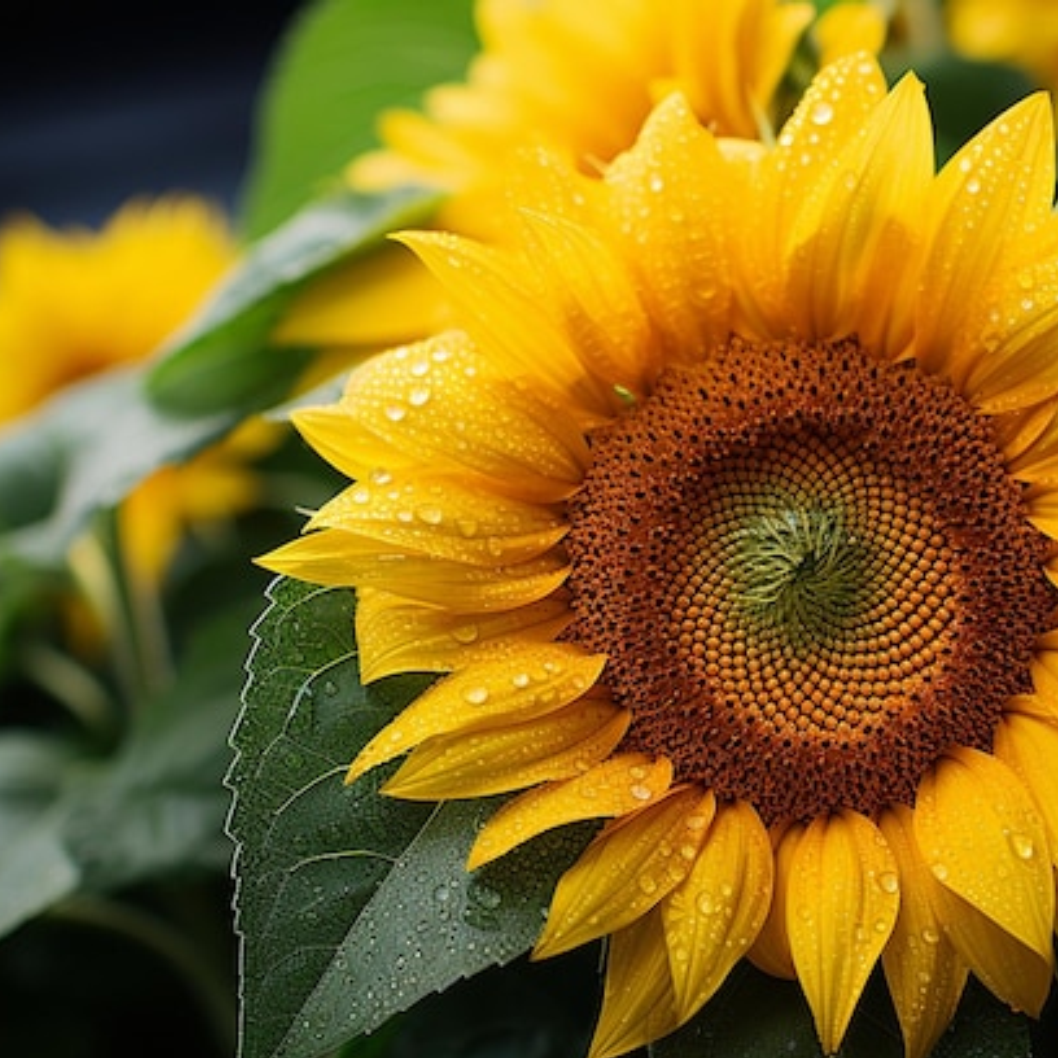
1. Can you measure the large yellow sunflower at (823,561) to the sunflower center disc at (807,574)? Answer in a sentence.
It's about 0.3 cm.
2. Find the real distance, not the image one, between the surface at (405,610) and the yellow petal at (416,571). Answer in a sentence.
It comes to 0.9 cm.
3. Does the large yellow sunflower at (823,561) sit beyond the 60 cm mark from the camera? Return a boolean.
false
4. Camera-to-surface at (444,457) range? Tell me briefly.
Maybe 39.5 cm.
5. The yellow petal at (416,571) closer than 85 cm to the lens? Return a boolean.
true
